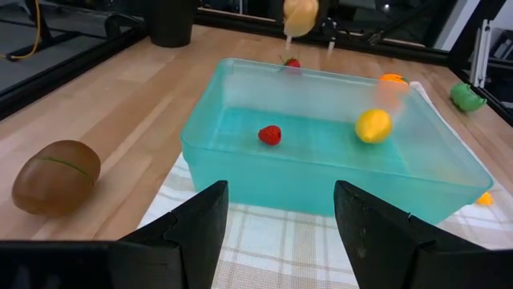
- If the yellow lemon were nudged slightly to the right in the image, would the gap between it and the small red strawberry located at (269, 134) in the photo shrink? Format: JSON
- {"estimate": "no"}
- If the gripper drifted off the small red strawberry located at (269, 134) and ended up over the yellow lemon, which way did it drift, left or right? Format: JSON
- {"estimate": "right"}
